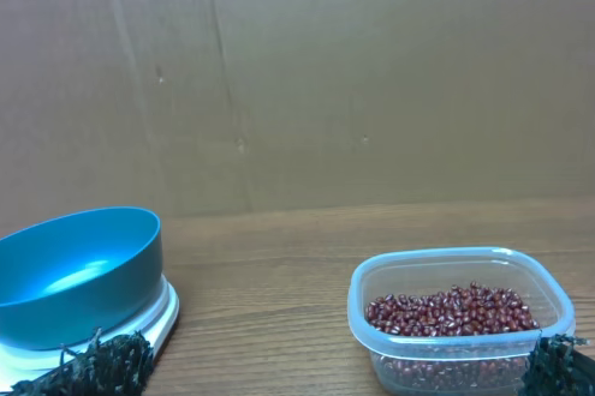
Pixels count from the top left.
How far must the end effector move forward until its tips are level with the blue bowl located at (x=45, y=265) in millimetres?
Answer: That'd be 266 millimeters.
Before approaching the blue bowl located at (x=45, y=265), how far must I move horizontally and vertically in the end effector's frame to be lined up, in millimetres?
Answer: Move 307 millimeters left and 143 millimeters down.
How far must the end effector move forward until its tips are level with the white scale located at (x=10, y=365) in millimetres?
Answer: That'd be 167 millimeters.
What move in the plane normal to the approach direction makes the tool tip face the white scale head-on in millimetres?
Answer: Translate 277 millimeters left and 178 millimeters down.
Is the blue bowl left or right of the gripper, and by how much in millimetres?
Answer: Best guess: 307 millimeters left.
